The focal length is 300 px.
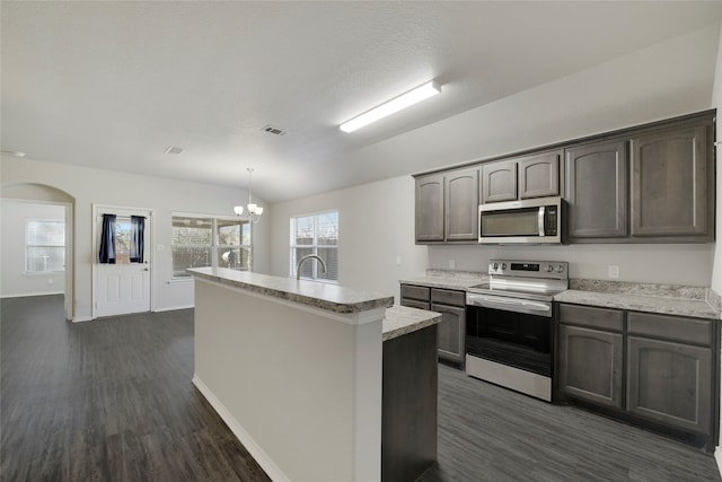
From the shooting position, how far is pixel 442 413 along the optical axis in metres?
2.48

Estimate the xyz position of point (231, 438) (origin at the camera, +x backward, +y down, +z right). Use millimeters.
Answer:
(-2156, 1420, -929)

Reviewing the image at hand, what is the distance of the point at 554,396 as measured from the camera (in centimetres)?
262

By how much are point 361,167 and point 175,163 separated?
328cm

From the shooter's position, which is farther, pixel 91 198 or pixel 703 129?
pixel 91 198

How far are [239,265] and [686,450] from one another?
25.3 ft

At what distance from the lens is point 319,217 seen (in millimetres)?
6496

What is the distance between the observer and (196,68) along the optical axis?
2.41 meters

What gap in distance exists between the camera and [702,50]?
6.58 ft

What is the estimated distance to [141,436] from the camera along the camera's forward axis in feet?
7.14

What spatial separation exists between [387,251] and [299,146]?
2.10 metres

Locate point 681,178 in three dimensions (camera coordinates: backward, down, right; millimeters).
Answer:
(-2289, -474, 2450)

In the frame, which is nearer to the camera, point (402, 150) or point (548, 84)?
point (548, 84)

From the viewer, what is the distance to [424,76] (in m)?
2.48

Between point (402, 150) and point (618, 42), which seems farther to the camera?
point (402, 150)

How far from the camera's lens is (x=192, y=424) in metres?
2.32

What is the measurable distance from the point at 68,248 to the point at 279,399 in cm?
646

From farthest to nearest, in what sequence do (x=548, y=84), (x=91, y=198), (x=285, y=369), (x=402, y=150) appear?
(x=91, y=198), (x=402, y=150), (x=548, y=84), (x=285, y=369)

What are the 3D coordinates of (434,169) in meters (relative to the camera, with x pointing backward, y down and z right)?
(-3.90, -0.92, 0.96)

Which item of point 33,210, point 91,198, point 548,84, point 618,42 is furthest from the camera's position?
point 33,210

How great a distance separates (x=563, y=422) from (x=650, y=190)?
6.49 feet

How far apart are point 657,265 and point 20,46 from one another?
5301mm

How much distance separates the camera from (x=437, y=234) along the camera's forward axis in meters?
3.87
